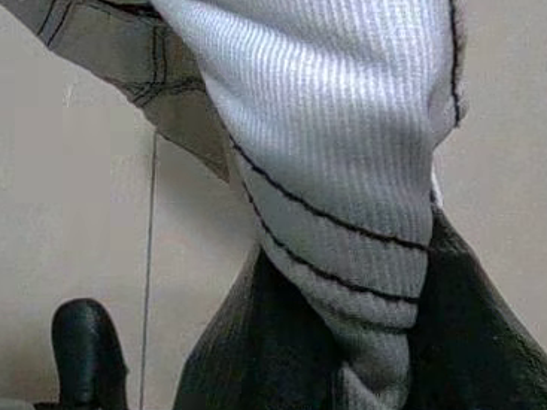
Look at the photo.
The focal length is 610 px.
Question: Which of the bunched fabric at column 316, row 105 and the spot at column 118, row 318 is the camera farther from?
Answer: the spot at column 118, row 318

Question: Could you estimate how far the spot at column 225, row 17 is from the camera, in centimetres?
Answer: 6.4 centimetres

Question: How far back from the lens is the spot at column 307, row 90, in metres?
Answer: 0.060 metres

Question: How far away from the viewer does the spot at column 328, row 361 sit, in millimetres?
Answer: 60 millimetres

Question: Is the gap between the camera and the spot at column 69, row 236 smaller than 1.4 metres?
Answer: yes

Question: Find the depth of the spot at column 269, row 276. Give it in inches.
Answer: 2.5 inches

